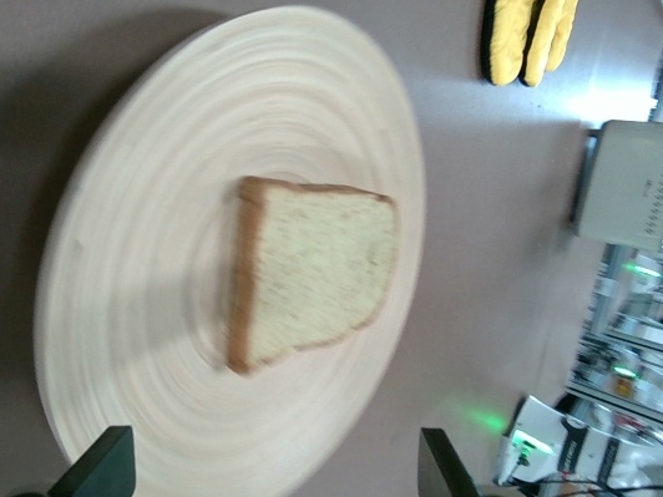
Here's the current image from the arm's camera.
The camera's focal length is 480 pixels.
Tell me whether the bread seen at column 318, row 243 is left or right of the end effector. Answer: Right
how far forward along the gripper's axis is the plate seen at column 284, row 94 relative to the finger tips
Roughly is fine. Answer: 12 centimeters
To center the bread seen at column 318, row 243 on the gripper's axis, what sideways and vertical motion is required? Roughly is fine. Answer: Right: 2 centimeters and up: 7 centimeters
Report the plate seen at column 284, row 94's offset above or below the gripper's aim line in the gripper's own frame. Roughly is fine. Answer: Up: 15 centimeters
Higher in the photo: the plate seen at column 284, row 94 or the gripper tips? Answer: The plate seen at column 284, row 94
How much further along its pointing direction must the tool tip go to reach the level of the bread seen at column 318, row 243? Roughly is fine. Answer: 16 centimeters
